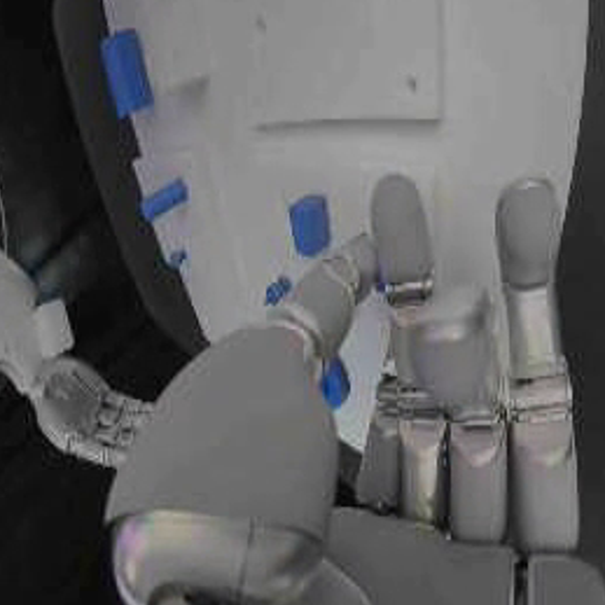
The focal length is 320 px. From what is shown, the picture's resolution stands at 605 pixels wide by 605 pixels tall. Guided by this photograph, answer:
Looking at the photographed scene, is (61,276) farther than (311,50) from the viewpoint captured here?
Yes

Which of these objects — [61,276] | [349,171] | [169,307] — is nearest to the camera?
[349,171]

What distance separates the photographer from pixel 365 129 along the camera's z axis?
0.134 meters

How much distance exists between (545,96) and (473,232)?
0.174ft

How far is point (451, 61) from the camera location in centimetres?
9.6

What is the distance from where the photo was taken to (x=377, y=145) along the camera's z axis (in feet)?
0.440

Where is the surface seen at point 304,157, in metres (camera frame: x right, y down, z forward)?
(0.000, -0.062, 0.166)

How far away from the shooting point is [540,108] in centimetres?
8.1

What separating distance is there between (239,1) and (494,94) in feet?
0.430

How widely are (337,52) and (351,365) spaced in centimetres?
16.0

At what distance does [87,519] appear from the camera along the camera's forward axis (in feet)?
2.471

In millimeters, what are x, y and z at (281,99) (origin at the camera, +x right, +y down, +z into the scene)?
(-12, -82, 150)

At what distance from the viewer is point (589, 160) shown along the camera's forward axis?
0.076 m

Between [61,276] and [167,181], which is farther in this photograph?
[61,276]

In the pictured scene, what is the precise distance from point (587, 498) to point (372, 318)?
0.166 m

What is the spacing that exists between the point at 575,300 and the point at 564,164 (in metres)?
0.047

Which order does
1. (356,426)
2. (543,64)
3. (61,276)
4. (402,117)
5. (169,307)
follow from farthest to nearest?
(61,276) → (169,307) → (356,426) → (402,117) → (543,64)

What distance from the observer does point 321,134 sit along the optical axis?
0.152m

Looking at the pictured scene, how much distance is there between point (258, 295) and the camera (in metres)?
0.273

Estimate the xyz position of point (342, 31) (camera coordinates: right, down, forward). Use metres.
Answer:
(0.013, -0.088, 0.112)

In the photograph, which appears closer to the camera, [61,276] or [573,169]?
[573,169]

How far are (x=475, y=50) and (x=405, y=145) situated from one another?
44 mm

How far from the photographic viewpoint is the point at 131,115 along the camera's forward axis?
0.993ft
